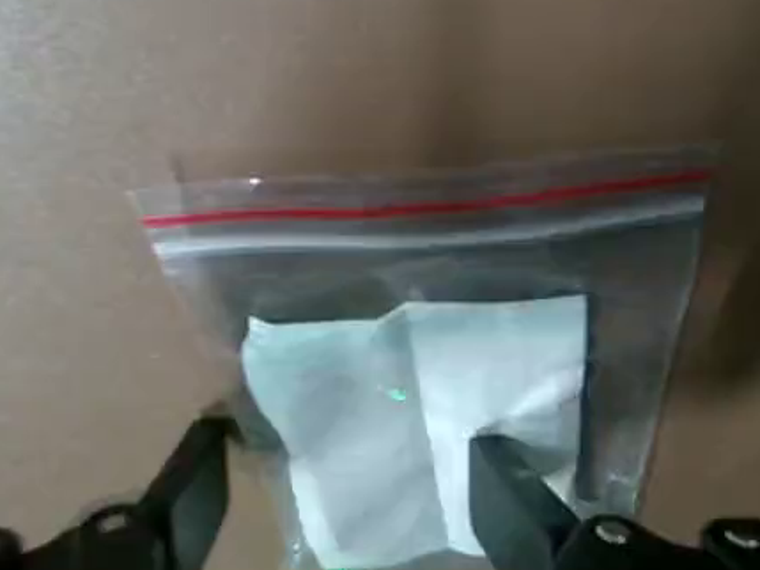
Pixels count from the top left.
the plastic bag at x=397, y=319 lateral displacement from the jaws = 0.9 centimetres to the right.
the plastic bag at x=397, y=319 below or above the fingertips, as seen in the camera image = Above.
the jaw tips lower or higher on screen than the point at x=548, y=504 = Higher.
